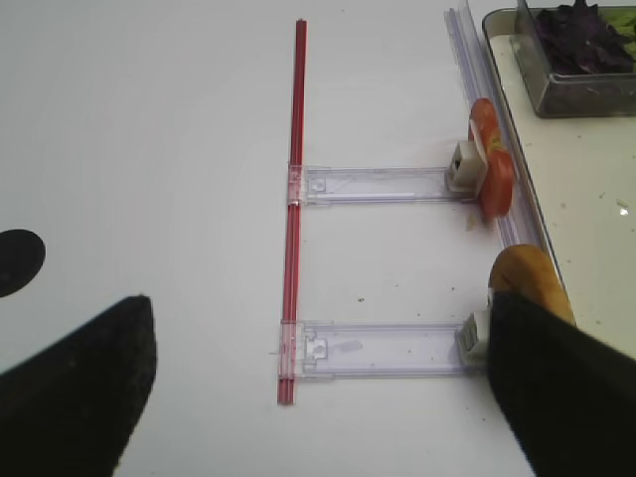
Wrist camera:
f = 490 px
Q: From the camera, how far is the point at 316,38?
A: Around 49.1cm.
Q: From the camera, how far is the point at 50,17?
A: Around 51.3cm.
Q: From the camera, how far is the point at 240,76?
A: Around 46.1cm.
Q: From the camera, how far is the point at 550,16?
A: Around 44.2cm.
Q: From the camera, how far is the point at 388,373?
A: Around 31.1cm.
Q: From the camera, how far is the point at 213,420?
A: Around 29.5cm.
